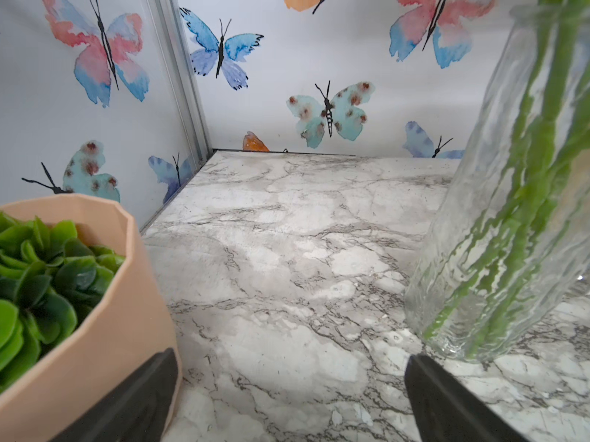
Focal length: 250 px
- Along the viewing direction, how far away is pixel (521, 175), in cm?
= 11.3
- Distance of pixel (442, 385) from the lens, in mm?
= 76
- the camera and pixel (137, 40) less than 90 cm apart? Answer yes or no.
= Yes.
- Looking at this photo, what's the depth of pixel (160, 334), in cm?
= 13.5
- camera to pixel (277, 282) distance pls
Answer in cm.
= 24.6
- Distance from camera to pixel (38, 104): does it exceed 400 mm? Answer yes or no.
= No.
